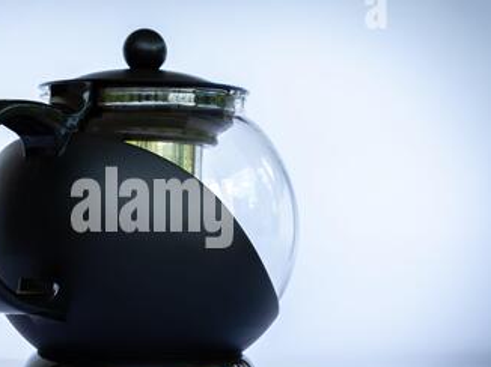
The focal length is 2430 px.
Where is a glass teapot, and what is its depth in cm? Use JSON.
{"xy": [121, 227], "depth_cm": 123.0}
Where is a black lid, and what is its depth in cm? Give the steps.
Location: (148, 68)
Edge pixels: (51, 83), (244, 90)
Size in the image = √((244 - 51)² + (90 - 83)²) = 193 px
Physical size ≈ 10.2 cm
Distance from the camera = focal length × physical size / size in the image = 2430 × 10.2 / 193 = 128.4 cm
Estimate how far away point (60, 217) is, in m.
1.239
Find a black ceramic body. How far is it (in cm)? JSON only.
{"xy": [119, 263], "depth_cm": 123.0}
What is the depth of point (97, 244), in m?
1.231
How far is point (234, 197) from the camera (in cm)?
125.6
